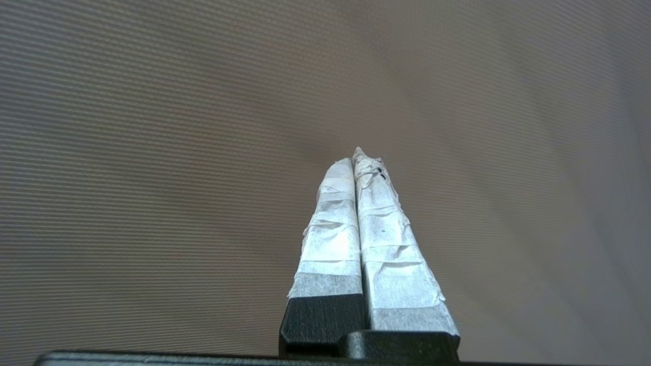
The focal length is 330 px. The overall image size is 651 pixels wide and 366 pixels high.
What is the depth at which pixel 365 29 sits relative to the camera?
17.8 centimetres

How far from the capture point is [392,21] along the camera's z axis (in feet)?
0.580
